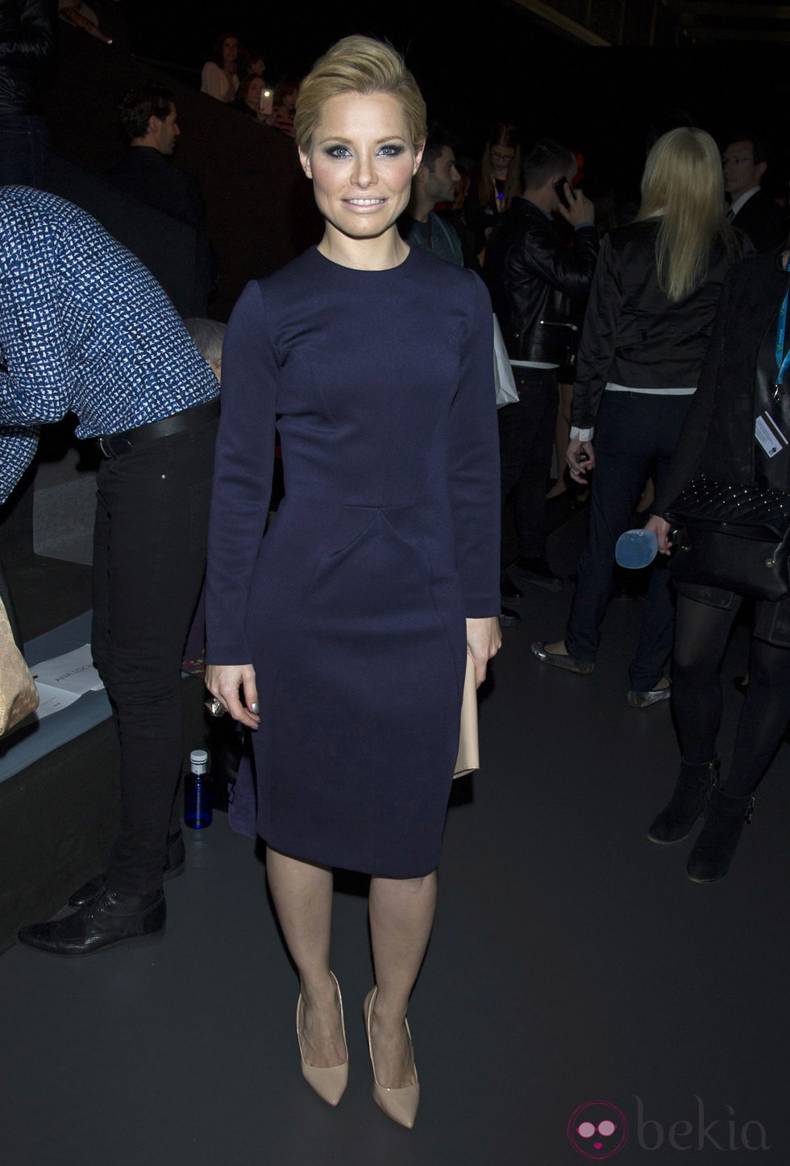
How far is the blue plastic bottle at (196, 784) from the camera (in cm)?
256.8
